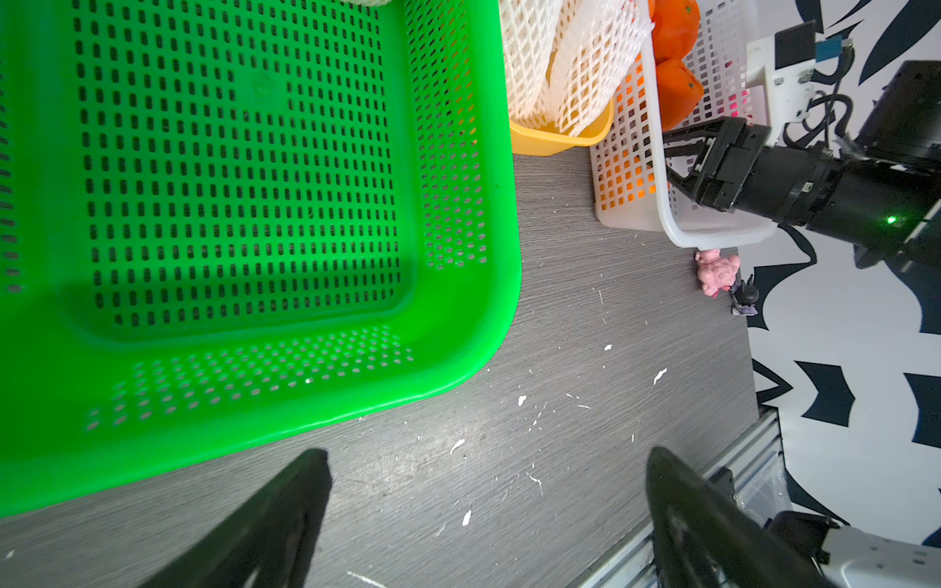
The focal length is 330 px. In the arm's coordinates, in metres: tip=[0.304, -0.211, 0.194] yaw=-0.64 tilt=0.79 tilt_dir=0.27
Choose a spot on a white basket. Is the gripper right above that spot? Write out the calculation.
White basket: at (638, 203)
Where the gripper would land: (394, 410)
Offset right in the image ≈ 0.241 m
Offset up in the image ≈ 0.150 m
Image right, in the arm's axes = (cos(yaw), sin(yaw)) = (cos(-0.64), sin(-0.64)) = (0.802, -0.597)
Image up, in the arm's axes = (-sin(yaw), cos(yaw)) = (0.597, 0.802)
Move = offset right · image right + offset up · image up = 0.241 · (0.802, -0.597) + 0.150 · (0.597, 0.802) = (0.283, -0.024) m
Target = tip + move = (0.304, -0.211) + (0.283, -0.024) = (0.587, -0.235) m
Distance to move = √(0.283² + (-0.024)²) = 0.284 m
Lined up (within 0.02 m)? 0.284 ≥ 0.02, so no
